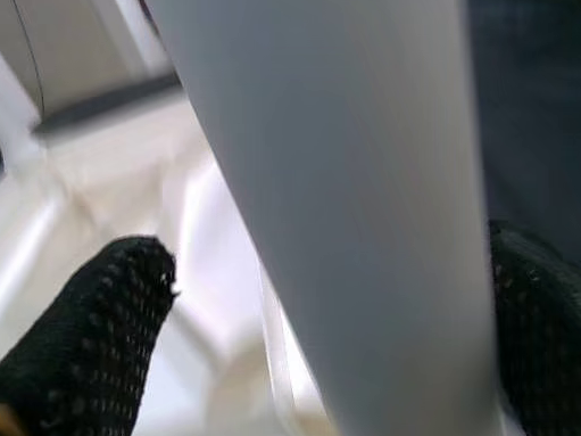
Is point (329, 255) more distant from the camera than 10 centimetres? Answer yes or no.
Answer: no
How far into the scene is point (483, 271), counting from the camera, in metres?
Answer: ~0.071 metres
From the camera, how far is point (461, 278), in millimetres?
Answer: ~65 millimetres
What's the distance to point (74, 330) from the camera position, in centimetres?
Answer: ~6.4 centimetres
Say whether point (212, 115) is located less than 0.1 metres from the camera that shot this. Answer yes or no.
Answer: yes
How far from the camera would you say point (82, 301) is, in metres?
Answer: ~0.068 metres
